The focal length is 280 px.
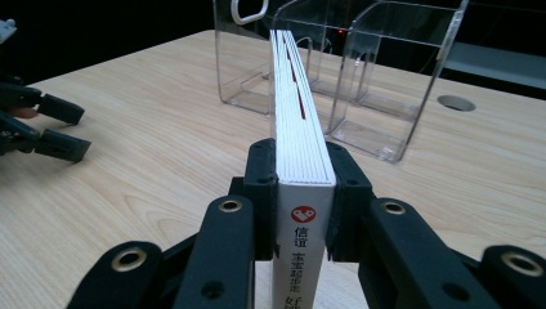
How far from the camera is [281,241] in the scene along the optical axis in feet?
0.278

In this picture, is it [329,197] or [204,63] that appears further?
[204,63]

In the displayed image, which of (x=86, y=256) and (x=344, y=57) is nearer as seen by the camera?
(x=86, y=256)

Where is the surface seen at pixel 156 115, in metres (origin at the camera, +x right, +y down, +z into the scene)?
(-0.148, -0.050, 0.356)

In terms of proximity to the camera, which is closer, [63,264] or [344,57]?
[63,264]

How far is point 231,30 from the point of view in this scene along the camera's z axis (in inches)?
13.62

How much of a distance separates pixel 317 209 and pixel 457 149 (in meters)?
0.300

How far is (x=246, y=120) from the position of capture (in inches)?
13.78

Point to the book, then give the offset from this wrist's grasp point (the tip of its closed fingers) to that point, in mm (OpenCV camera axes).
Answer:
(299, 129), offset (1, -15, -12)

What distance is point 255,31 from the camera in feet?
1.287

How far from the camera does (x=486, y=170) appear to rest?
0.282 m

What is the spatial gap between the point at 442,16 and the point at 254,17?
0.226 meters

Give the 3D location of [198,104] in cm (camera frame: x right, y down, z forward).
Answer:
(-10.0, -6.7, 38.0)

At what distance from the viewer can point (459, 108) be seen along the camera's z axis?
1.262 feet

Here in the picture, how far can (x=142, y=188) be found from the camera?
25.3 cm

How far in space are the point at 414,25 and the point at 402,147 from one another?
163 mm

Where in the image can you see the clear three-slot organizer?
(361, 63)

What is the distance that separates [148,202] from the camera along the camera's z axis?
9.47 inches

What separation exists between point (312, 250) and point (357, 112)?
31.2 cm
